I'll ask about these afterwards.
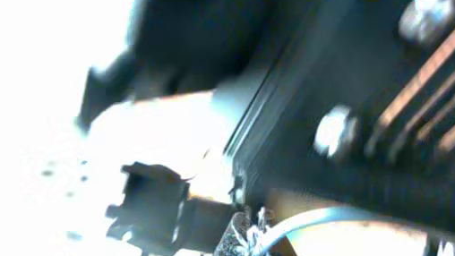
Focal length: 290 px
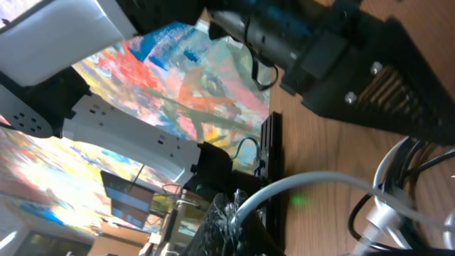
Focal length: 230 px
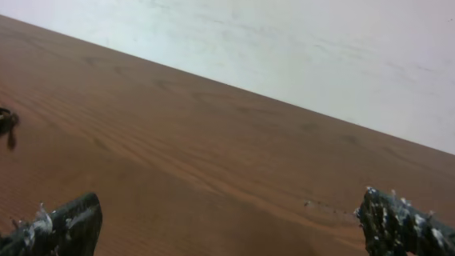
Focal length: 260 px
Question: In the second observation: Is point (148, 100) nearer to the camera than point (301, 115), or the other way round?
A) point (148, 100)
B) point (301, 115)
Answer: B) point (301, 115)

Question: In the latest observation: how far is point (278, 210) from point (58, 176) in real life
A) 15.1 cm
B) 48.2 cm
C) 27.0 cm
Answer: C) 27.0 cm

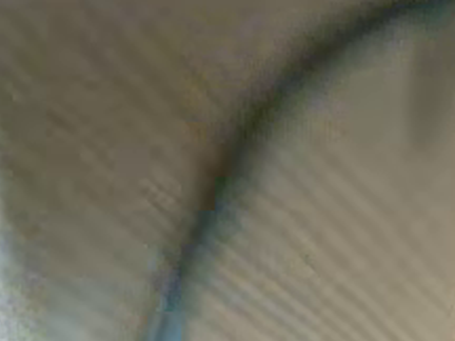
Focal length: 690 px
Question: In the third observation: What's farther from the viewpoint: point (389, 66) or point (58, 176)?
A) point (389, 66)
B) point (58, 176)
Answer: A) point (389, 66)

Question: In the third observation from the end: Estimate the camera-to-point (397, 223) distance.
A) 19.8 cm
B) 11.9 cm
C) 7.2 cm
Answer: A) 19.8 cm

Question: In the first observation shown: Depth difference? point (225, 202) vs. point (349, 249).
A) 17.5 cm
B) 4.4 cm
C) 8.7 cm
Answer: A) 17.5 cm

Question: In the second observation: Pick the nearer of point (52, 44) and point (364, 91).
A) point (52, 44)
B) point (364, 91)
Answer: B) point (364, 91)

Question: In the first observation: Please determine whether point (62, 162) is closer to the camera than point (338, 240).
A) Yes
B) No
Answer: B) No

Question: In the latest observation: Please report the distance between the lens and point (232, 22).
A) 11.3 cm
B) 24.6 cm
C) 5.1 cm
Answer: A) 11.3 cm

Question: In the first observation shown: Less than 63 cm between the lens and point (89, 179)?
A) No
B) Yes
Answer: B) Yes

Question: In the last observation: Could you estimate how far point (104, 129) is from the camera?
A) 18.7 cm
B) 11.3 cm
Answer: B) 11.3 cm

